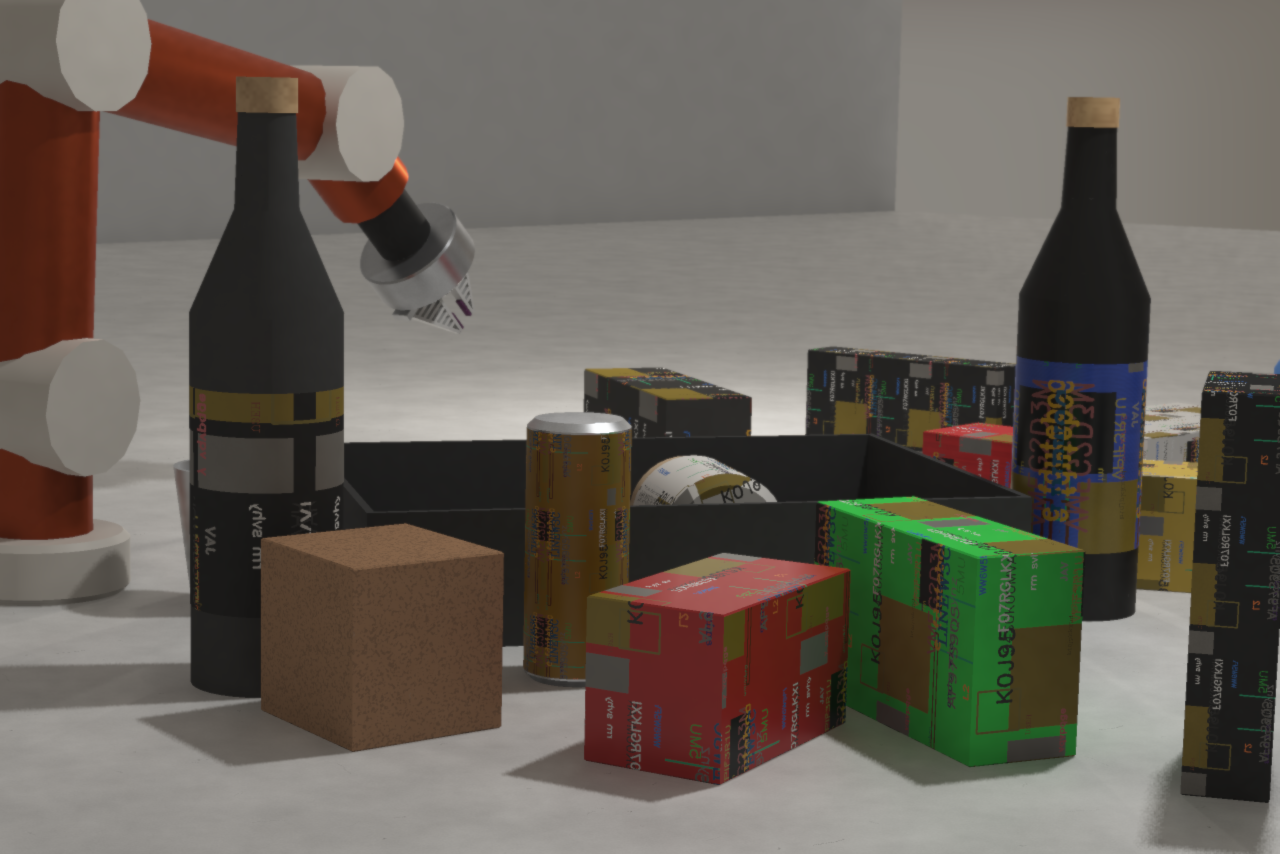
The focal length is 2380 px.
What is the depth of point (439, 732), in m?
1.099
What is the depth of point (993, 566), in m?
1.059
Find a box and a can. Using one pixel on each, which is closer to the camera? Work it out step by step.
Box: pixel (381, 635), depth ≈ 107.4 cm
Can: pixel (572, 534), depth ≈ 118.5 cm
Depths: 107.4 < 118.5
Closer to the camera: box
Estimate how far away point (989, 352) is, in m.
2.894
